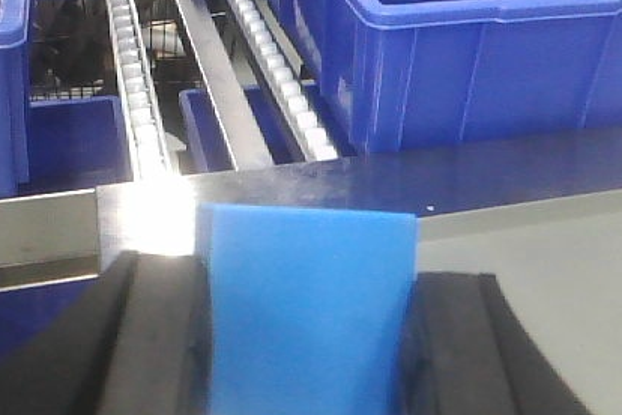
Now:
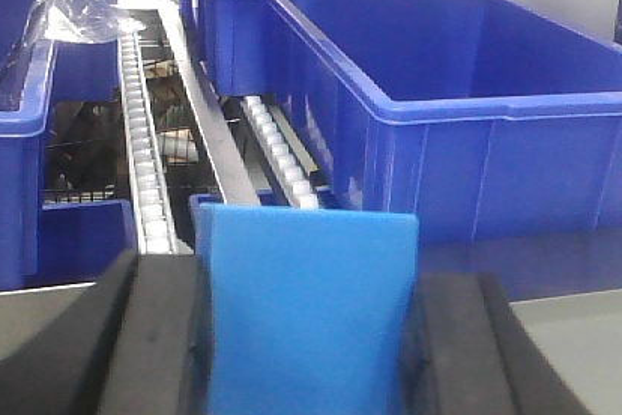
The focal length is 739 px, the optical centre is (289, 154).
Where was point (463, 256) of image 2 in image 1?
[450, 159]
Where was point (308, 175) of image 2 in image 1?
[297, 73]
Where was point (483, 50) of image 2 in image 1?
out of view
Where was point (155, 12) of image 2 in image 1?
out of view
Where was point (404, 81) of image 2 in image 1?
out of view
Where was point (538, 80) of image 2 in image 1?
out of view
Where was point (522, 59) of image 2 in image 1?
out of view
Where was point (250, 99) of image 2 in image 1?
out of view
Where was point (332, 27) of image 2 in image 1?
out of view
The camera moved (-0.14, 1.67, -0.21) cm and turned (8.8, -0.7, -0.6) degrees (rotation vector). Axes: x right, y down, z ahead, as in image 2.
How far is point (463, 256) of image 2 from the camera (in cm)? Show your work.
Same point in image 1: (450, 159)
Lens distortion: small
Without the rotation = (450, 159) rotated by (-8.8, 0.7, 0.6) degrees = (461, 275)
Disparity in y = 275 - 256 = 19 px
Pixels from centre = 275 - 154 = 121 px
Depth = (focal length * move down - pixels from centre * move ahead) / disparity = (739 * 1.67 - 121 * (-0.21)) / 19 = (1234.13 - (-25.41)) / 19 = 1259.54 / 19 = 66.3 cm
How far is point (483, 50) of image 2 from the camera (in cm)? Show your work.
Same point in image 1: out of view, so can't triangulate
Depth: about 109.1 cm
